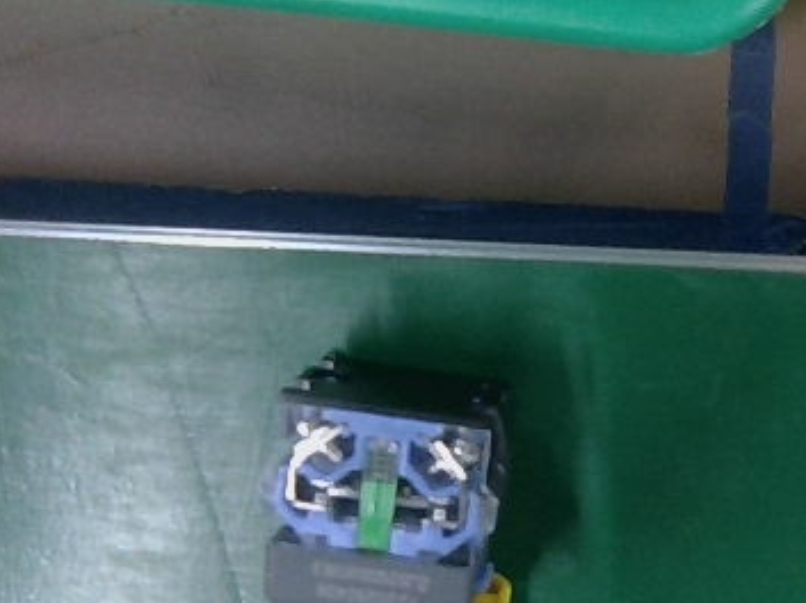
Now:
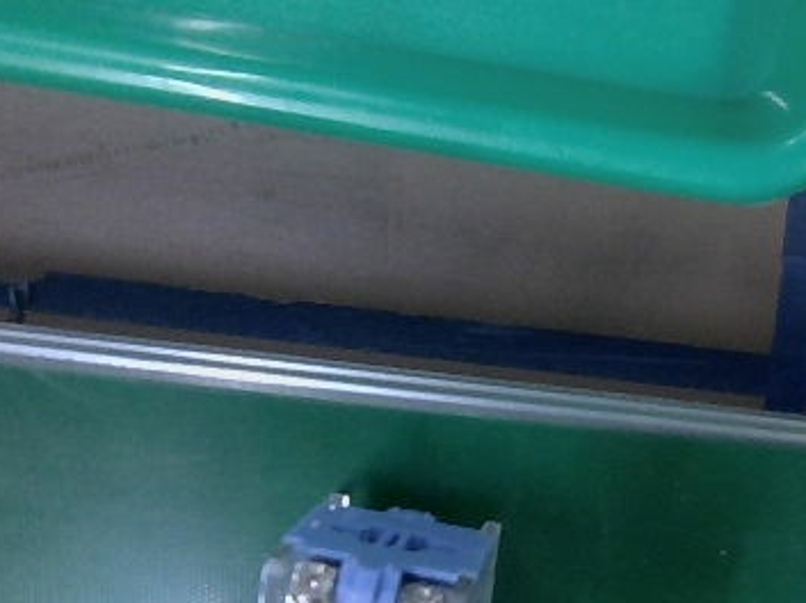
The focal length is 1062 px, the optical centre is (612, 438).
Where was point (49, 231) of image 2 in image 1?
out of view
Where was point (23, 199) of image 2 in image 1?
out of view
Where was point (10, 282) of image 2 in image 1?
out of view
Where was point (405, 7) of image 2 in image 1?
out of view
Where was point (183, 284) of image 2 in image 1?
[137, 181]
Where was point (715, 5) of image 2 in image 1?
out of view
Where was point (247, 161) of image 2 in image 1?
[190, 50]
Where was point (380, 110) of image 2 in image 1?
out of view
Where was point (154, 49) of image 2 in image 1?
out of view
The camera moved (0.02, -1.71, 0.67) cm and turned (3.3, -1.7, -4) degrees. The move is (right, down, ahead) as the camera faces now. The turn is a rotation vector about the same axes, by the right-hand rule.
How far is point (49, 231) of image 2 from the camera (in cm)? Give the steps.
In image 1: out of view, so can't triangulate
Depth ≈ 24.3 cm
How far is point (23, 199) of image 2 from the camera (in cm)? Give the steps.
In image 1: out of view, so can't triangulate
Depth ≈ 24.2 cm
